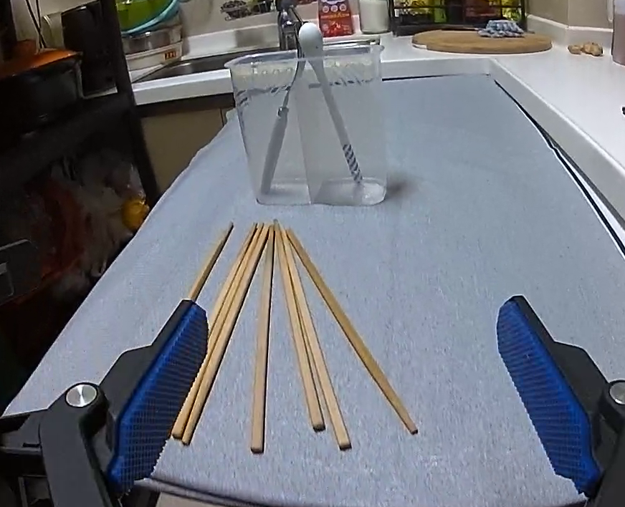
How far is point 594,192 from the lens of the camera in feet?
1.245

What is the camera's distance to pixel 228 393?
0.875ft

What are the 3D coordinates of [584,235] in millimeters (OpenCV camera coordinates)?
(239, -10, 336)

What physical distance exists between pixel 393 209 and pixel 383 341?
6.88 inches

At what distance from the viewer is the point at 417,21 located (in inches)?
43.95

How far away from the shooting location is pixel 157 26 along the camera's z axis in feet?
3.930

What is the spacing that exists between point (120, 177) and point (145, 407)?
1.076 m

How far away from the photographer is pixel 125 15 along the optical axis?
1.122 metres

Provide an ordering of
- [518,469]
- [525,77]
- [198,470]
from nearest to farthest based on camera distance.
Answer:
[518,469] → [198,470] → [525,77]

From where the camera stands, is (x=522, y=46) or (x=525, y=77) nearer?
(x=525, y=77)

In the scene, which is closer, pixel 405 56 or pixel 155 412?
pixel 155 412

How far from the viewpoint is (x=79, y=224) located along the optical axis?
85.8 centimetres

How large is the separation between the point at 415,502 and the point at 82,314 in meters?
0.300

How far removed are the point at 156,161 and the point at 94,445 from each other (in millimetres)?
1061

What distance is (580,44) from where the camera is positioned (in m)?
0.793

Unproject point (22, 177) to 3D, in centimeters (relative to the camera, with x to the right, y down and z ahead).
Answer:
(-48.9, -10.8, 61.4)

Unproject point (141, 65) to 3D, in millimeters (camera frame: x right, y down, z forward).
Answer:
(-564, -584, 1249)

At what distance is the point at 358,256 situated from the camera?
1.217 feet

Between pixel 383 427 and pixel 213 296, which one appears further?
pixel 213 296

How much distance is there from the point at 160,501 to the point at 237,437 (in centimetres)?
94.7

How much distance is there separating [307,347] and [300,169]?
0.214 meters

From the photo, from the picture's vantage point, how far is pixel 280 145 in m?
0.435

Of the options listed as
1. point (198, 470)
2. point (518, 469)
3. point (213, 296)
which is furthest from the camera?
point (213, 296)
